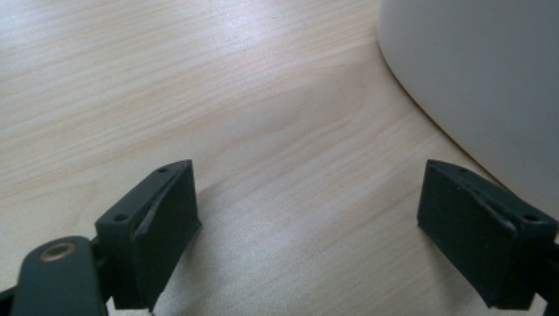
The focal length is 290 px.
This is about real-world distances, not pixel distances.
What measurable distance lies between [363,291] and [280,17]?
147mm

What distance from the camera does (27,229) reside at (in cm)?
10.7

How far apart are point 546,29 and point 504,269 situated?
2.26 inches

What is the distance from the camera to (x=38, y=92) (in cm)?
13.8

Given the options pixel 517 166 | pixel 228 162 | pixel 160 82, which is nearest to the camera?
pixel 517 166

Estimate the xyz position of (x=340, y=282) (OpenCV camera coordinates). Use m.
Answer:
(0.021, 0.043, 0.099)

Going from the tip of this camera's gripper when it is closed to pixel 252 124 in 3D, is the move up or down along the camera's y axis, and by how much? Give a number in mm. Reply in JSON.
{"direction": "up", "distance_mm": 23}

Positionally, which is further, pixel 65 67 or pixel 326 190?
pixel 65 67

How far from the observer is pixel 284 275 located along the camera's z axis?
10.0cm

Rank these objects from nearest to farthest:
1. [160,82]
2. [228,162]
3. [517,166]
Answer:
1. [517,166]
2. [228,162]
3. [160,82]

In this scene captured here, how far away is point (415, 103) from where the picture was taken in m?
0.137

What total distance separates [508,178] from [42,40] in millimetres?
226

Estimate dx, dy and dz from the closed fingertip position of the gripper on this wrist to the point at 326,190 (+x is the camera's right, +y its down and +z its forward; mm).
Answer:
(9, 5, 2)

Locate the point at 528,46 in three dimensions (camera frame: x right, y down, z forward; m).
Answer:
(0.064, -0.029, 0.073)

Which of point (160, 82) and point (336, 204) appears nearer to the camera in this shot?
point (336, 204)

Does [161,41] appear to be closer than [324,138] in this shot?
No

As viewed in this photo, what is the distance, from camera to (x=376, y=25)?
6.45 inches

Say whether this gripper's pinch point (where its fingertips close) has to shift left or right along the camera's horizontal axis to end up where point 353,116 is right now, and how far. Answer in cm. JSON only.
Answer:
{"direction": "right", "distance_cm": 2.5}

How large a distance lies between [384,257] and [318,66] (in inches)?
3.77

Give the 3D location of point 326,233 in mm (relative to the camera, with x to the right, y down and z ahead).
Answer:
(17, 28, 107)

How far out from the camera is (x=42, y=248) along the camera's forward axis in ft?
0.198

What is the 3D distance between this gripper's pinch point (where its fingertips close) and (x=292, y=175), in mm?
7

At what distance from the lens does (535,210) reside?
0.208 feet

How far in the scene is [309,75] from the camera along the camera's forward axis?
14.4 centimetres

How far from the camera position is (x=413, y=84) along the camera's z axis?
0.124 metres

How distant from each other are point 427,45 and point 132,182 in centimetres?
12.2

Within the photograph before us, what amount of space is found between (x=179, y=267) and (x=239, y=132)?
0.060 meters
